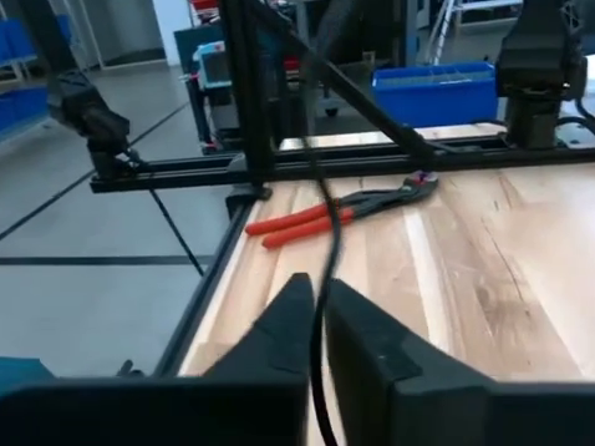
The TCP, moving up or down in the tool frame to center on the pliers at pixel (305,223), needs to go 11 centimetres down.
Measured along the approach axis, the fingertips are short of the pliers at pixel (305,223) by 33 centimetres.
